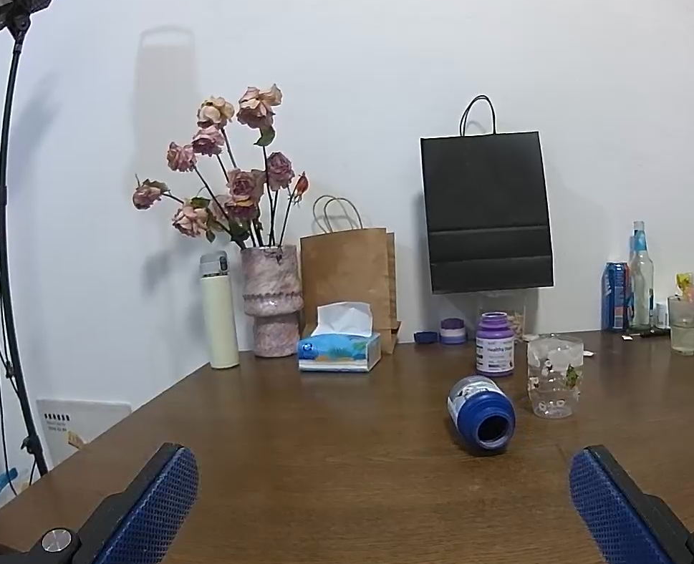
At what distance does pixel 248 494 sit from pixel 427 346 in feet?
2.069

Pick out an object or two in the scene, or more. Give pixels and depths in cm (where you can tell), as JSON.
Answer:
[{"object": "brown bag", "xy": [352, 272], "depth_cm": 93.2}, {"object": "black bag", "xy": [488, 212], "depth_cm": 84.0}, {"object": "table", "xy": [314, 508], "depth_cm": 34.3}, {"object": "clear glass", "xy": [556, 376]}, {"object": "tissue box", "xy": [339, 351], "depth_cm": 76.8}]

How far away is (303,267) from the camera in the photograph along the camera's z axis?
3.239 feet

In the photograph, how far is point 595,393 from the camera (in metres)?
0.537

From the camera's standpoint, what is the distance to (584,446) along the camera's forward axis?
39.1cm

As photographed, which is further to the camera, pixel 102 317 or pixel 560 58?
pixel 102 317

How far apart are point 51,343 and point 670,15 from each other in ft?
6.806

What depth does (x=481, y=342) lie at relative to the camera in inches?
26.69

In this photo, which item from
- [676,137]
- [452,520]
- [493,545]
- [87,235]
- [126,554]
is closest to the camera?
[126,554]

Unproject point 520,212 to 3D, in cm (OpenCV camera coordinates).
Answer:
(34.1, -14.4, 82.5)

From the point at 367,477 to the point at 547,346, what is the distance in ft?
0.862

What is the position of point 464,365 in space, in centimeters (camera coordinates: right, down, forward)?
(20.8, 14.7, 75.5)

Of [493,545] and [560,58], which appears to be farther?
[560,58]

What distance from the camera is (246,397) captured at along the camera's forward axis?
2.204 feet

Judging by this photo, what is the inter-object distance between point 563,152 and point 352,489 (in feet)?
2.958

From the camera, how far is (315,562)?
0.878 feet

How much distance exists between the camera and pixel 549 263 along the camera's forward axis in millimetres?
816

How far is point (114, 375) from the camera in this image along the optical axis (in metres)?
1.095
